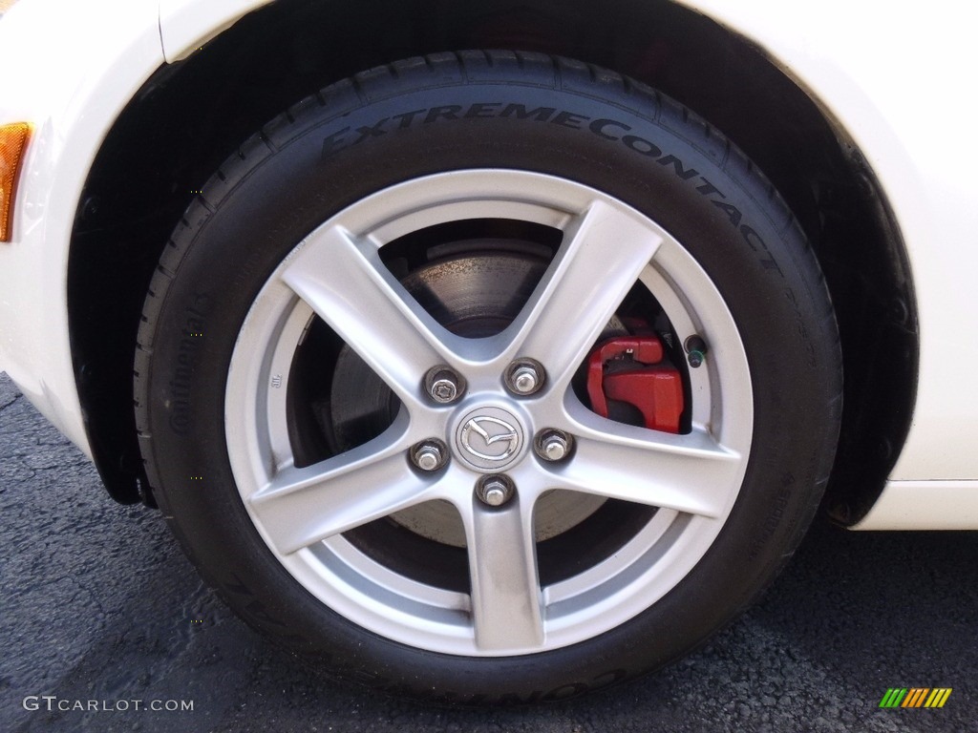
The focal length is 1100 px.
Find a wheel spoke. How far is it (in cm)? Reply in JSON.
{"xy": [653, 471], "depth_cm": 100.6}
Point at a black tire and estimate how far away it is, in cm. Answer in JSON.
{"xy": [462, 139], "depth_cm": 90.7}
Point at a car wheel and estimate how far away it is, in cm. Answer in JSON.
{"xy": [487, 379], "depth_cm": 97.8}
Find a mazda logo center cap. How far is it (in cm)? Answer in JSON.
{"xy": [490, 439], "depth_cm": 98.5}
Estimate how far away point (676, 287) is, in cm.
95.8
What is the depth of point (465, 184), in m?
0.929
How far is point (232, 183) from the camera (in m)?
0.918
